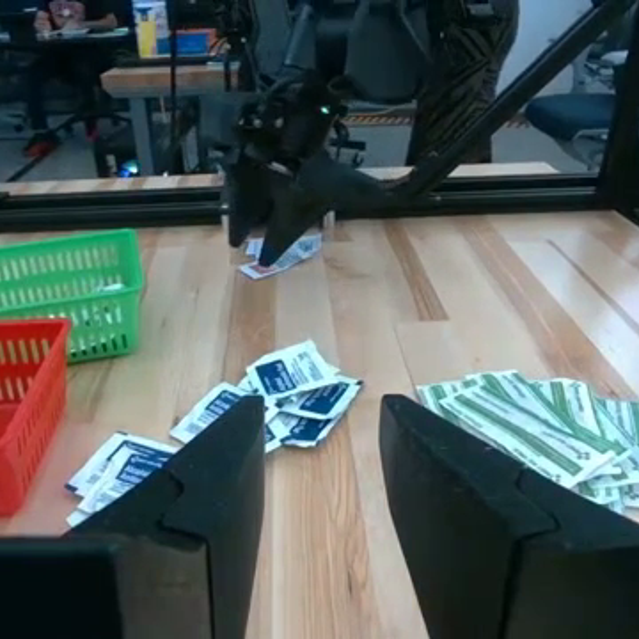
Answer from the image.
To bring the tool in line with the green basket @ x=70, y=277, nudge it left.
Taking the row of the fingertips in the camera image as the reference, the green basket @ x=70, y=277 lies above it.
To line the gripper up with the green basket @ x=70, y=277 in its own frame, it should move 0.178 meters to the left and 0.069 meters down.
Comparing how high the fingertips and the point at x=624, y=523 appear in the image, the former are higher.
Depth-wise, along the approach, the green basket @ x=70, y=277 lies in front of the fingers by 0.359 meters.
